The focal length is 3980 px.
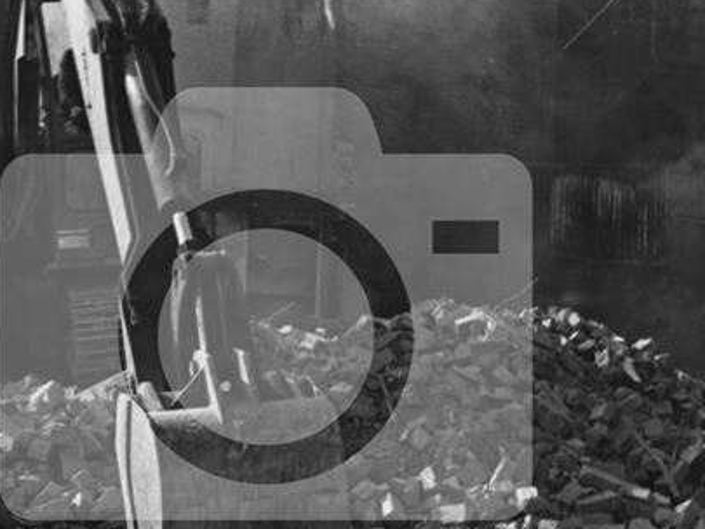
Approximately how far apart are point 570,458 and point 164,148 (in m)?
7.03

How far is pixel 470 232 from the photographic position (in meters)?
58.0

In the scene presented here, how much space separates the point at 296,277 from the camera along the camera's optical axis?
4363 centimetres

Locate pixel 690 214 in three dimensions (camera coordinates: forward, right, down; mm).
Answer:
(66042, 5585, -819)

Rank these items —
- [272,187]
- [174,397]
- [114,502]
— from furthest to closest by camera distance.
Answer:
[272,187] → [114,502] → [174,397]

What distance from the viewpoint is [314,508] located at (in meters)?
18.5

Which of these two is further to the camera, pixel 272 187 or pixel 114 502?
pixel 272 187

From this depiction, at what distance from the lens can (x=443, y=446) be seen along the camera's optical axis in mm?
26781

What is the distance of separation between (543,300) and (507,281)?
7.07 meters

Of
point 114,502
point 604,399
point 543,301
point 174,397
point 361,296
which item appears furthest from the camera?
point 543,301

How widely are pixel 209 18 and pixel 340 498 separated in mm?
35693

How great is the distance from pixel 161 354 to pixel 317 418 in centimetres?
129

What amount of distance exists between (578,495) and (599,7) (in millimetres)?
40990

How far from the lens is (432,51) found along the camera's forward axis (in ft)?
201

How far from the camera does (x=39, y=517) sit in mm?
24609

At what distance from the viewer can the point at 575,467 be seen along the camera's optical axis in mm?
26798

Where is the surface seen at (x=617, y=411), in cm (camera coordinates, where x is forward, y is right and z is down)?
(2902, 193, 107)

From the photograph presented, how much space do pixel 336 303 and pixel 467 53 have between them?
71.6 feet

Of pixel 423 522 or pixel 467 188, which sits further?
pixel 467 188

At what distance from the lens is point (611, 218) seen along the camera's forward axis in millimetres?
65011

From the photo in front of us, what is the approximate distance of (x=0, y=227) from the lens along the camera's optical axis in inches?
1330

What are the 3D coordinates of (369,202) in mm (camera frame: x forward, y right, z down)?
(57143, 249, -886)

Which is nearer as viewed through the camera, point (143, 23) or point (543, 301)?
point (143, 23)
